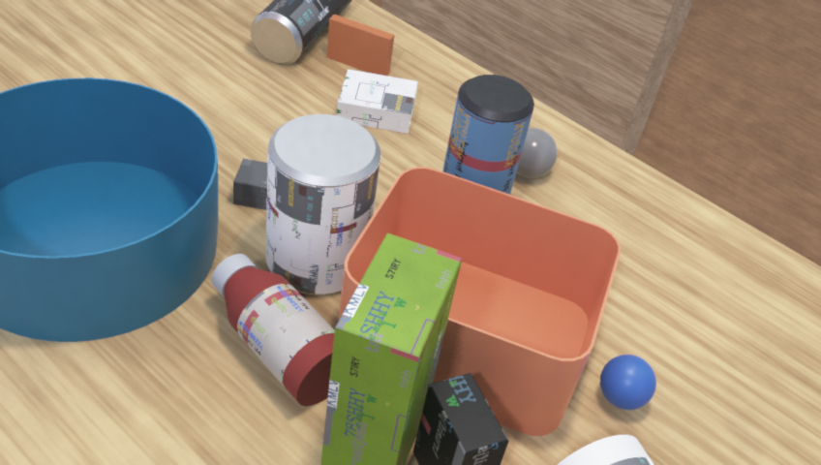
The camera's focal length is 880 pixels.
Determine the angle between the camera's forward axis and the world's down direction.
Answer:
47°
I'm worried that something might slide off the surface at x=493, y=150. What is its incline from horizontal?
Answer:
90°
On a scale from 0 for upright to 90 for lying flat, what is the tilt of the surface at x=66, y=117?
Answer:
1°
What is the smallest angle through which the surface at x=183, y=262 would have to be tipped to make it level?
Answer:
89°
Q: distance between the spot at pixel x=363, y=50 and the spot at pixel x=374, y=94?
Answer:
0.070m
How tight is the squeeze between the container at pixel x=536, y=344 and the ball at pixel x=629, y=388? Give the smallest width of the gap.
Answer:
0.015m
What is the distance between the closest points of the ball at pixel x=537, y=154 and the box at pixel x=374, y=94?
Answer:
0.088m
